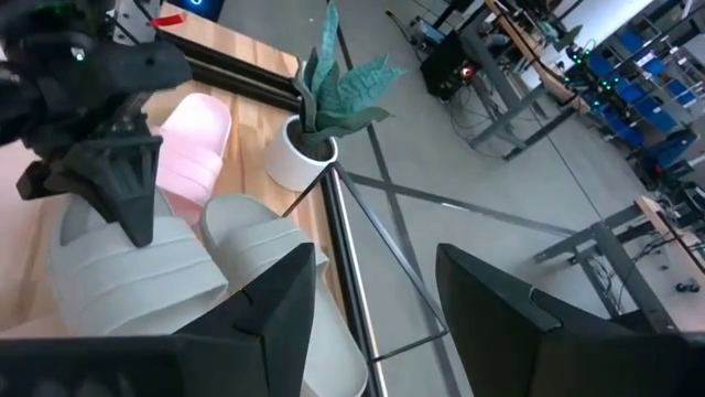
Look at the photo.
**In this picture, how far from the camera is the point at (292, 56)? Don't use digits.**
seventy-nine centimetres

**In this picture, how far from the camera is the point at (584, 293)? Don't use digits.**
two hundred ninety-seven centimetres

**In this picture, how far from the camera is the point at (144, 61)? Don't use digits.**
twenty-one centimetres

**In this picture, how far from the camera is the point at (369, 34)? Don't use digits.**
three hundred fifty-four centimetres

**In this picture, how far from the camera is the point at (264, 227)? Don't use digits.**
thirty-nine centimetres

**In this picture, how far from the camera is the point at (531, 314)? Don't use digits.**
seven centimetres

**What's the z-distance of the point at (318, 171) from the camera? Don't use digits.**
fifty-five centimetres

